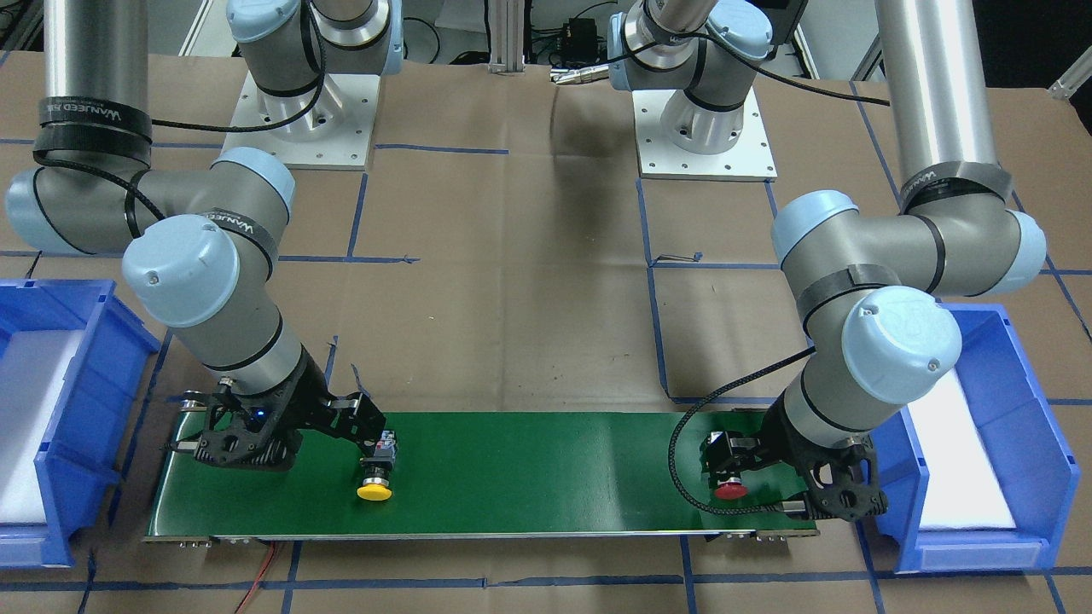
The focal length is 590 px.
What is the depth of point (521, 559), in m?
0.748
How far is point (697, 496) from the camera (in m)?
0.731
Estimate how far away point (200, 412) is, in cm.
75.2
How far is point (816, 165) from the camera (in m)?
1.114
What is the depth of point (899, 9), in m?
0.542
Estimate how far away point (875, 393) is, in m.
0.436
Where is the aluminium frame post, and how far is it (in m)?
(507, 18), 1.089 m
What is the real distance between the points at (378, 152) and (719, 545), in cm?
85.4
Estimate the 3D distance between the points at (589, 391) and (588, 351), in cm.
6.6
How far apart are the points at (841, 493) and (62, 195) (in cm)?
70.9
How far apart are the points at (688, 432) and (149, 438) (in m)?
0.721
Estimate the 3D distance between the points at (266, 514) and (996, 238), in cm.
79.1
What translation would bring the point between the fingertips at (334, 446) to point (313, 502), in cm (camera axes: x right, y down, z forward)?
-3.5, 7.3, 2.6
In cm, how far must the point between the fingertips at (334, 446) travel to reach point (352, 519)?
9.2
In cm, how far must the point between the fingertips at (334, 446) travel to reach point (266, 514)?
11.8
